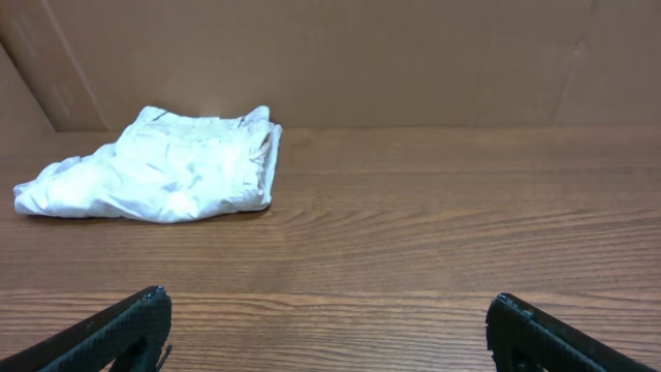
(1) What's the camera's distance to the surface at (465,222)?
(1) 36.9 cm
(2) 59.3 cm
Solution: 1
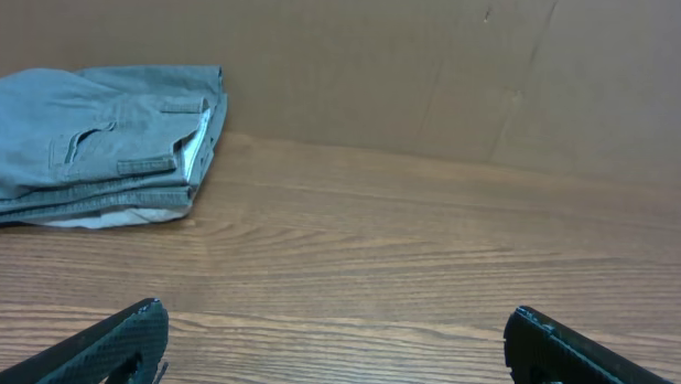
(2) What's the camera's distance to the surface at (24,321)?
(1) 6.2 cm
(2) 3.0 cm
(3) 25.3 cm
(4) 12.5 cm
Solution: 3
